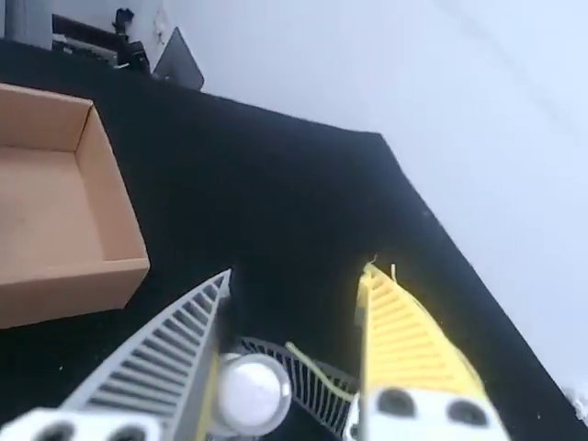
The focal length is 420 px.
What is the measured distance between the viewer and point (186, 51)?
1.38 m

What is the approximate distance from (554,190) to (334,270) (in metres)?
0.38

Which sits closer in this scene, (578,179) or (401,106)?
(578,179)

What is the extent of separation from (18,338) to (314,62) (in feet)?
2.71

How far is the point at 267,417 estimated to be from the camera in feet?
0.39

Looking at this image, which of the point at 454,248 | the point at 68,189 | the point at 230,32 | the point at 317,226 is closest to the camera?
the point at 68,189

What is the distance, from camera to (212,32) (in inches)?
48.30

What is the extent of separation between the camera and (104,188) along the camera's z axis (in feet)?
1.09

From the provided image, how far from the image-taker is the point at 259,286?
0.38 meters

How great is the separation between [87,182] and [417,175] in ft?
1.90

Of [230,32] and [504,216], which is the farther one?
[230,32]

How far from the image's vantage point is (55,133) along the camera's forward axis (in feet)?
1.10

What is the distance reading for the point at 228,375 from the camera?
0.12 metres

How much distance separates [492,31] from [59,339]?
70.0 cm

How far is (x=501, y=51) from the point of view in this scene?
0.64 metres

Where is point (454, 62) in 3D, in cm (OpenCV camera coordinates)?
(28.2, -25.2, 69.5)

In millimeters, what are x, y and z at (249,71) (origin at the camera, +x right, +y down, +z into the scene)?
(-92, -381, 1105)

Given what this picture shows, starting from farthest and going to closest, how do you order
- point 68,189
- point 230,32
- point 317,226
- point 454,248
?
point 230,32
point 454,248
point 317,226
point 68,189

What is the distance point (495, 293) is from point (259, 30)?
2.682ft

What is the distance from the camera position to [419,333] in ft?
0.32

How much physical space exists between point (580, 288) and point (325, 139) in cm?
42.0

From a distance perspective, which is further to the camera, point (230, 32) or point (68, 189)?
point (230, 32)

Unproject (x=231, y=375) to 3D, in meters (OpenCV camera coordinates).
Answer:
(-0.015, 0.046, 0.120)
